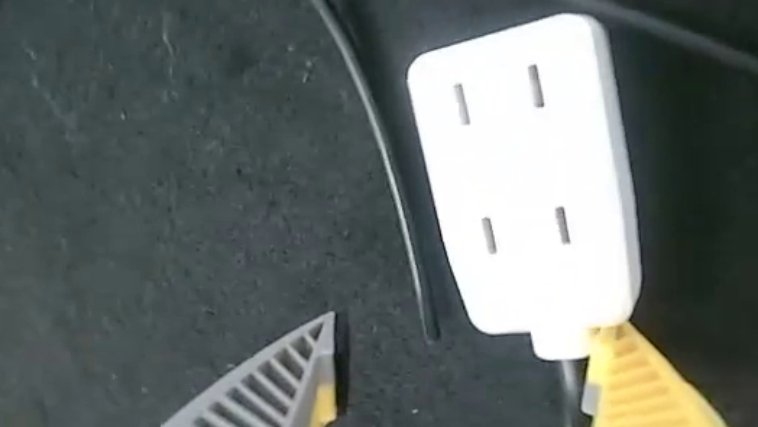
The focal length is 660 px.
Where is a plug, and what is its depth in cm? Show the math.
Pixel: (515, 104)
Edge pixels: (501, 31), (570, 358)
Span in pixels = √((570 − 501)² + (358 − 31)²) = 334 px
Actual span ≈ 5.5 cm
Depth = focal length × actual span / span in pixels = 660 × 5.5 / 334 = 10.9 cm
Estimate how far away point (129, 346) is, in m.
0.18
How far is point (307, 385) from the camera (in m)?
0.10
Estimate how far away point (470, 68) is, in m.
0.10
